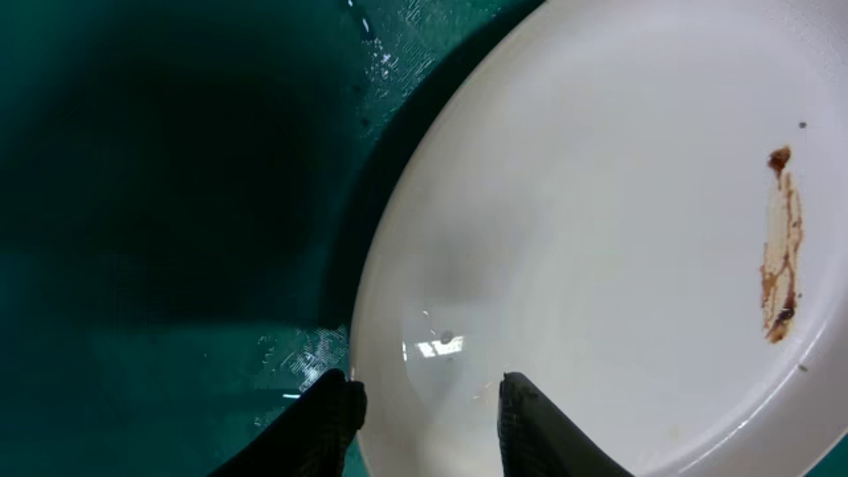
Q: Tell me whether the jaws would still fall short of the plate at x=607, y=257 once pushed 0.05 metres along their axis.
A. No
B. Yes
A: A
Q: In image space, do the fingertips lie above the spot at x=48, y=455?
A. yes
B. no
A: A
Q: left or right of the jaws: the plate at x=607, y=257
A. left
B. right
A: B
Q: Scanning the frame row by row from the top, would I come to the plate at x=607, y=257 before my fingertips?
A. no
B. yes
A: B
